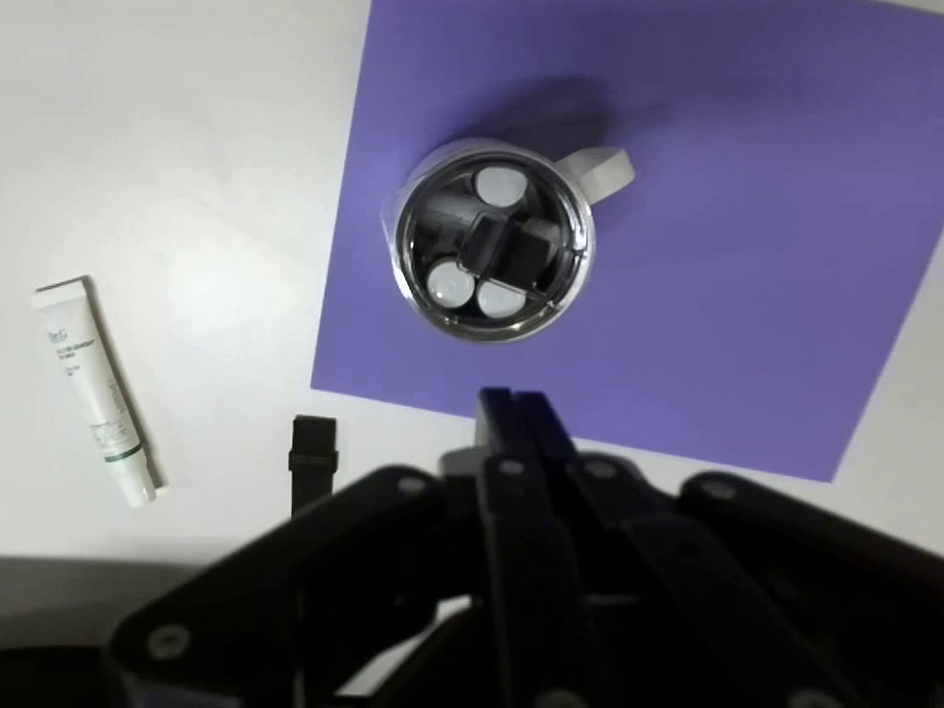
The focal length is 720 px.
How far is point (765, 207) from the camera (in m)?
0.40
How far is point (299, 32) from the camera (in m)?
0.37
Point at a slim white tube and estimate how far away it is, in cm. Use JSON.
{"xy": [60, 301], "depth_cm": 42.0}
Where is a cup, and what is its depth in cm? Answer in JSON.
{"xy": [488, 212], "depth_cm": 30.6}
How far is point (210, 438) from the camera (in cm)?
45.6
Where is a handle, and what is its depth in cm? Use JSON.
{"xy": [598, 168], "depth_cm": 31.7}
